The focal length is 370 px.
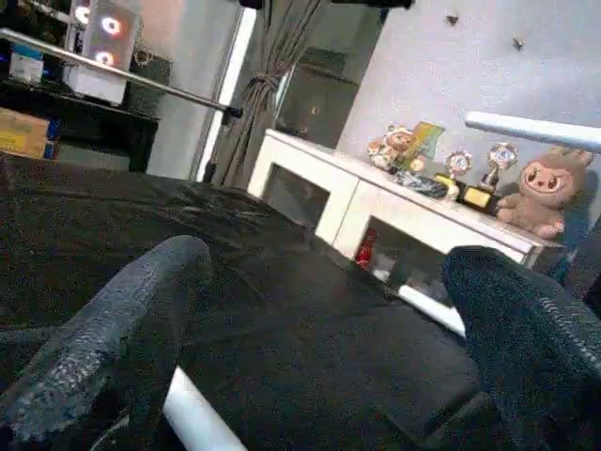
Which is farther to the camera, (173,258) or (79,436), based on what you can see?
(173,258)

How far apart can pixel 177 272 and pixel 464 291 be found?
6.4 centimetres

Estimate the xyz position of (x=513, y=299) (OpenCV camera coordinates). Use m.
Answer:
(0.041, 0.013, 0.072)

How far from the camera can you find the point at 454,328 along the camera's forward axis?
584 millimetres

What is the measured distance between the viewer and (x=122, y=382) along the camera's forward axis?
0.193ft

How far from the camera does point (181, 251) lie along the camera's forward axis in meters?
0.084

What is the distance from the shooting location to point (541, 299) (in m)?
0.069

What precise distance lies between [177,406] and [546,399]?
0.265 m

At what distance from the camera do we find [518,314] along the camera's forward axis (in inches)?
2.78

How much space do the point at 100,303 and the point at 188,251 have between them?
0.077 ft

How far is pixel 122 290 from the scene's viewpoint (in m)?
0.068

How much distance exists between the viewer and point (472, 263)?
0.085m

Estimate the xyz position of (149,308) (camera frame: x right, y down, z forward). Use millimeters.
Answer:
(-27, 14, 67)

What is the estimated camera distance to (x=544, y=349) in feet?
0.211

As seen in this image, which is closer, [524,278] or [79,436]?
[79,436]

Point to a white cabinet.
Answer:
(394,201)
